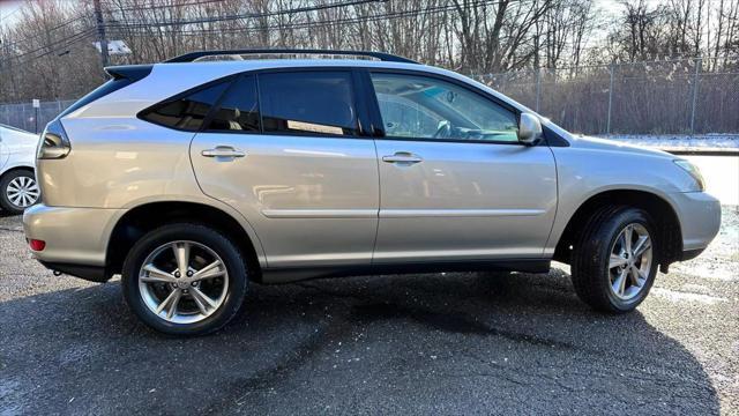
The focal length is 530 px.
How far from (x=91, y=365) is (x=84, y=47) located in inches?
1494

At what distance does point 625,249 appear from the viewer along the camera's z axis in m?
3.86

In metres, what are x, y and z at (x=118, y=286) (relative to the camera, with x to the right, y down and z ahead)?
(-2.19, 0.68, 4.62)

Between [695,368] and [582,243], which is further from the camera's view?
[582,243]

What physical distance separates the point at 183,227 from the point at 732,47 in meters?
28.4

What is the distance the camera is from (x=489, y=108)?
3742mm

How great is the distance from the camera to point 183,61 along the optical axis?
3.63 m

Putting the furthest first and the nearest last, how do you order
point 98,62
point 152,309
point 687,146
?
point 98,62, point 687,146, point 152,309

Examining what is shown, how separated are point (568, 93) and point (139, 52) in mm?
26784

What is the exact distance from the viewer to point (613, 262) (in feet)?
12.5

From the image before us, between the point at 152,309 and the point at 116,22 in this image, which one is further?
the point at 116,22

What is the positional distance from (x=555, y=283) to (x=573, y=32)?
29.0m

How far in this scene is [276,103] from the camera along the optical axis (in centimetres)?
347

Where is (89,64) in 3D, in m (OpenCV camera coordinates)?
(-18.91, -9.71, 35.84)

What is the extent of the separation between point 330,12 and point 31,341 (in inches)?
1054

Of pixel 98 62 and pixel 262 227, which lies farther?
pixel 98 62

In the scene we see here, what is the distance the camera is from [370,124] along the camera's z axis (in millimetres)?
3510

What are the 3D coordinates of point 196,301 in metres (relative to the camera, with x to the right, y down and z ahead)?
(-1.14, 0.61, 3.50)

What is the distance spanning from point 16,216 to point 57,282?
4.13 metres

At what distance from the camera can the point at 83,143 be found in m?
3.25

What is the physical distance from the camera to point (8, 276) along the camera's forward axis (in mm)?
4973

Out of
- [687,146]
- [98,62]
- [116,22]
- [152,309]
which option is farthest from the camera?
[98,62]

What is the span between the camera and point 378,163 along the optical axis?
343 cm
